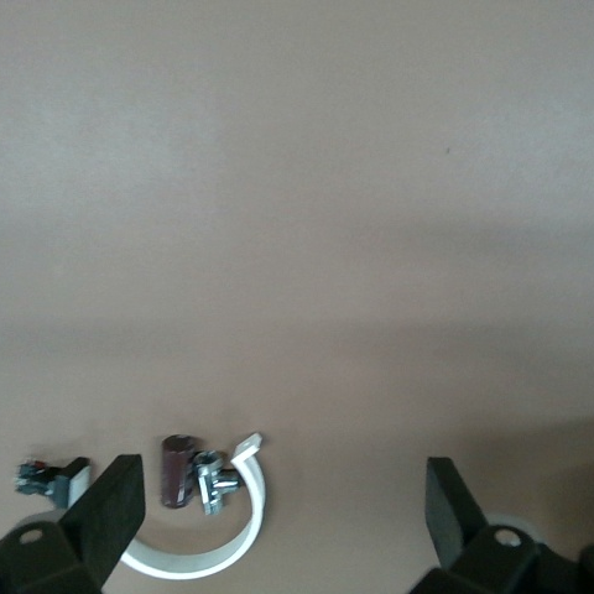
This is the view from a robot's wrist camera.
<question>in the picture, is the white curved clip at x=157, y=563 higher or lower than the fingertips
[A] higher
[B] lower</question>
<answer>[B] lower</answer>
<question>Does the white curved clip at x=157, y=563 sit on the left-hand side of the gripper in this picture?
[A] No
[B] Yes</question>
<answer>[B] Yes</answer>
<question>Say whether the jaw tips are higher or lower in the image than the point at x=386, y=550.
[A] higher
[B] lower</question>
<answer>[A] higher</answer>
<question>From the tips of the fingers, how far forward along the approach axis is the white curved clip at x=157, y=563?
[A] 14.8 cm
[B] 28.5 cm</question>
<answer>[B] 28.5 cm</answer>
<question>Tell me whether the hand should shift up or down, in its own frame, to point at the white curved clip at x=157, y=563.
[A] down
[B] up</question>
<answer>[A] down</answer>
